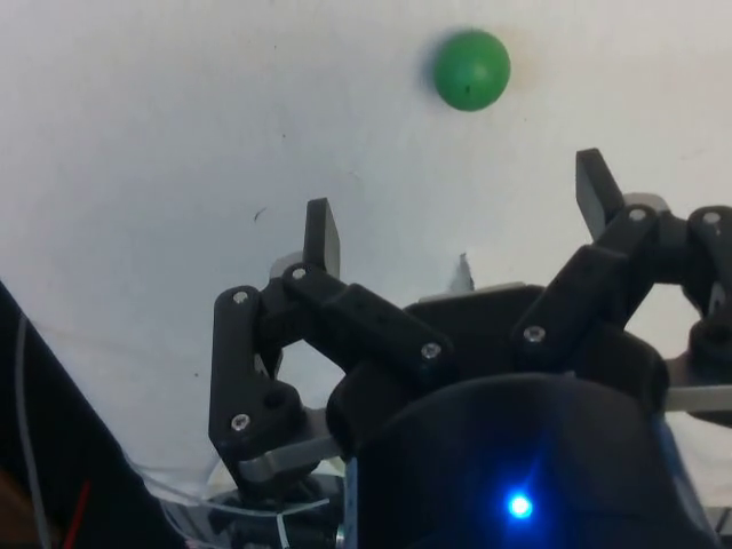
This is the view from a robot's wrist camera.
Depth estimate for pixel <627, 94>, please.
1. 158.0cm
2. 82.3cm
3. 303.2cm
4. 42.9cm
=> 4
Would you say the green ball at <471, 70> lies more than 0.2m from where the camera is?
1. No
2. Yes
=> 2
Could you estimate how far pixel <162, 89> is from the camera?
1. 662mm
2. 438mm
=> 2
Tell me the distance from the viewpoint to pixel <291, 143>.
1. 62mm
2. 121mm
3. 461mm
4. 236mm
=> 3
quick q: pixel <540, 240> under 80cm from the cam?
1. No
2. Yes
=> 2
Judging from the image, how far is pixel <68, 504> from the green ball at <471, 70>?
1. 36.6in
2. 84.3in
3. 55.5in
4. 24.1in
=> 1
